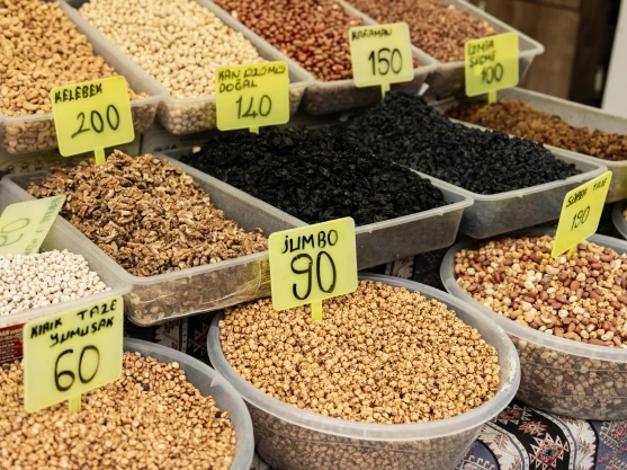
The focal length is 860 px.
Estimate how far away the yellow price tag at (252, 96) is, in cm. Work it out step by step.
Opposite edges: (215, 96), (289, 96)
Actual span ≈ 17.0 cm
Span in pixels = 289 - 215 = 74 px
Distance from the camera = focal length × actual span / span in pixels = 860 × 17.0 / 74 = 197.6 cm
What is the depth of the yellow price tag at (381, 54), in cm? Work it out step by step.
Opposite edges: (383, 24), (383, 95)
Actual span ≈ 17.9 cm
Span in pixels = 95 - 24 = 71 px
Distance from the camera = focal length × actual span / span in pixels = 860 × 17.9 / 71 = 216.8 cm
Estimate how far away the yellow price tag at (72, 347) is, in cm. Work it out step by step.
Opposite edges: (76, 307), (75, 411)
Actual span ≈ 15.1 cm
Span in pixels = √((76 - 75)² + (411 - 307)²) = 104 px
Distance from the camera = focal length × actual span / span in pixels = 860 × 15.1 / 104 = 124.9 cm
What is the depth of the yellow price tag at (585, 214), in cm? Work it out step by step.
Opposite edges: (610, 171), (552, 256)
Actual span ≈ 21.6 cm
Span in pixels = √((610 - 552)² + (256 - 171)²) = 103 px
Distance from the camera = focal length × actual span / span in pixels = 860 × 21.6 / 103 = 180.3 cm
